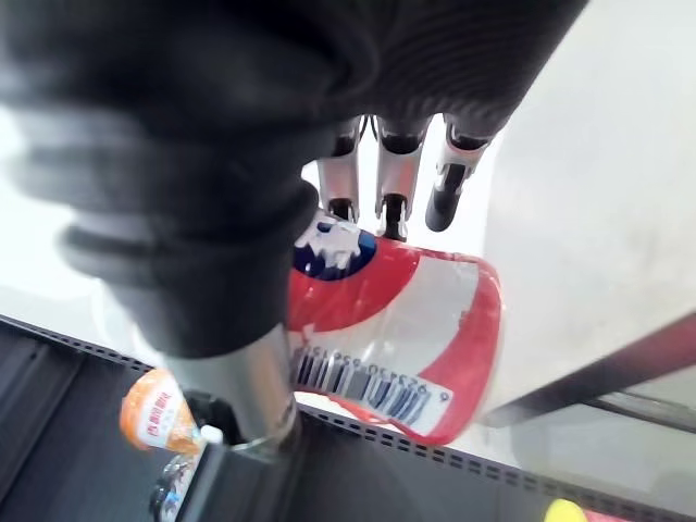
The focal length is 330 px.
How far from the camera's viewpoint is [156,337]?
0.210 feet

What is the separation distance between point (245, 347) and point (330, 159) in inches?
3.84

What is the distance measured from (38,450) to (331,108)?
71.1 cm

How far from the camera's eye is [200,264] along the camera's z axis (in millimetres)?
55

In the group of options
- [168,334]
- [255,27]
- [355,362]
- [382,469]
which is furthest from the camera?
[382,469]

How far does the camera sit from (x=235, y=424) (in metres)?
0.08

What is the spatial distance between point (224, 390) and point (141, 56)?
0.06 meters

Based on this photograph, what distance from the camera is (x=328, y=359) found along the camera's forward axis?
90 mm

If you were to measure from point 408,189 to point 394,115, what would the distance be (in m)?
0.07

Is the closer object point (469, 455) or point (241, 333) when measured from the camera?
point (241, 333)

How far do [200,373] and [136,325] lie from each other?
0.052ft

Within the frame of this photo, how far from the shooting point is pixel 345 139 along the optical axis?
0.428 feet

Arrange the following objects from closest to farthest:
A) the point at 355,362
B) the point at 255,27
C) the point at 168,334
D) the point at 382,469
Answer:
the point at 255,27 < the point at 168,334 < the point at 355,362 < the point at 382,469

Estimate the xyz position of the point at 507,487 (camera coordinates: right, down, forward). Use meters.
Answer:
(0.206, 0.262, 0.398)

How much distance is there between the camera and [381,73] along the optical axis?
63 millimetres

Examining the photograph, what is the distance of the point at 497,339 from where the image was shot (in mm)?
91

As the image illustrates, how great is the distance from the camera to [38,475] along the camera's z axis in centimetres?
48.7

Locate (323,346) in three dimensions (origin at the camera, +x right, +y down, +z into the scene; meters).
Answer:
(-0.004, 0.020, 0.091)

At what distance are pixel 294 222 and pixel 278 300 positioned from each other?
0.058 feet

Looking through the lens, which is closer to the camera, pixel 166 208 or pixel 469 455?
pixel 166 208

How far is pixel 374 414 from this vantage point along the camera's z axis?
9.3 cm

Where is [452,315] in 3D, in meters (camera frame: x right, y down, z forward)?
(0.032, 0.012, 0.092)
